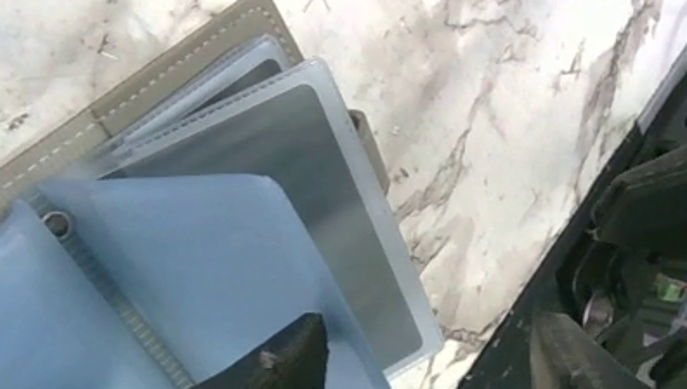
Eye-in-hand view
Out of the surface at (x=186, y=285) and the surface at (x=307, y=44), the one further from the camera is the surface at (x=307, y=44).
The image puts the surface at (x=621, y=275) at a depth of 37 cm.
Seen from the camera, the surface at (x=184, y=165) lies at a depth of 18 cm.
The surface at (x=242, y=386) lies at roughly 10 cm from the camera.
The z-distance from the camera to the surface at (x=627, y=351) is 39 cm.
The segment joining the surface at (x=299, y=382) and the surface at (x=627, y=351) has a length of 32 cm.
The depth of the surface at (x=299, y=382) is 12 cm.
